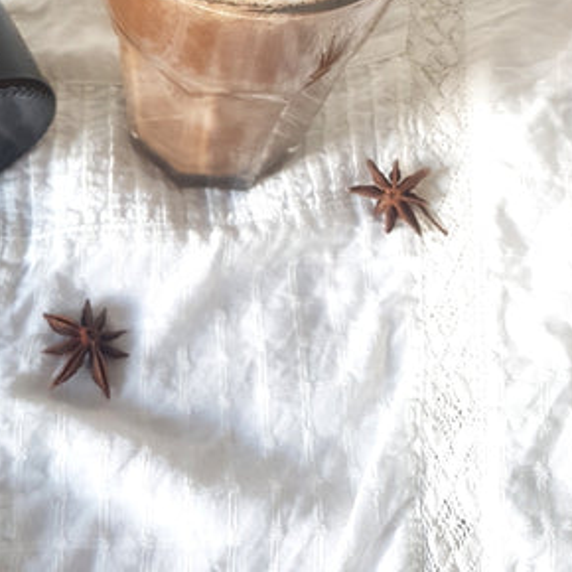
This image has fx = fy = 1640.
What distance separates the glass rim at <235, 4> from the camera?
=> Looks like 41.4cm.
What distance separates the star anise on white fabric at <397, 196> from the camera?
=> Looks like 52.0cm.
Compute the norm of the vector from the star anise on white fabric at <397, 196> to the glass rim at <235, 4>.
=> ~13.1cm
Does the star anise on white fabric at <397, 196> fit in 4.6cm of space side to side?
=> yes
